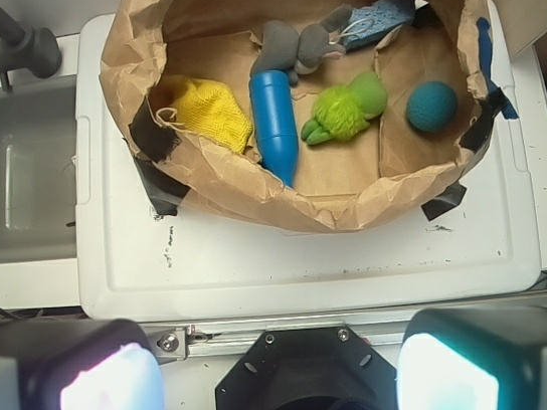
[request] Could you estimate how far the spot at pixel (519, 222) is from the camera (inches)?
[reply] approx. 11.2 in
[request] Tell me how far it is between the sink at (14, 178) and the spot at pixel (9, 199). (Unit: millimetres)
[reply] approx. 26 mm
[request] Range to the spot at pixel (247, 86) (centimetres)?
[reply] approx. 30.0 cm
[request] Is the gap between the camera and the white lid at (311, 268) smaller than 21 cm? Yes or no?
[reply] no
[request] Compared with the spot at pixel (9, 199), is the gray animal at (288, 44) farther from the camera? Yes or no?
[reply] no
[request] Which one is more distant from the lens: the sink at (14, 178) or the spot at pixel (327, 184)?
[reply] the sink at (14, 178)
